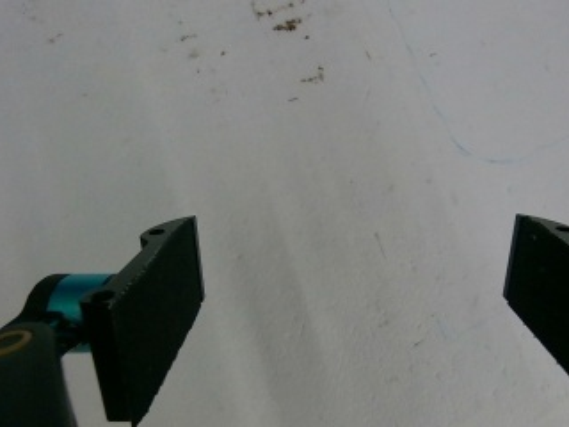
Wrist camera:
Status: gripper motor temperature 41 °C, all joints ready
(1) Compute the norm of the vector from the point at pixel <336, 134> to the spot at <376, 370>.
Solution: ~12.3 cm
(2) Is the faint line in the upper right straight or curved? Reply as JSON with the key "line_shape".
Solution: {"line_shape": "curved"}
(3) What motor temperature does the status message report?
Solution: The status message reports a motor temperature of 41 °C.
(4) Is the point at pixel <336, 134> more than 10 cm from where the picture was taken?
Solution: yep
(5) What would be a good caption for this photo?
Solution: An open black gripper hovers over a stained, pale surface.
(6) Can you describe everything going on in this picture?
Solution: Two black gripper jaws reach in from the left and right sides over a pale, whitish surface, and the left one has a shiny teal part behind it. The surface has scattered brown specks near the top and a faint blue line on the right. Nothing is being held between the jaws.
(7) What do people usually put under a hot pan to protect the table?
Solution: A trivet
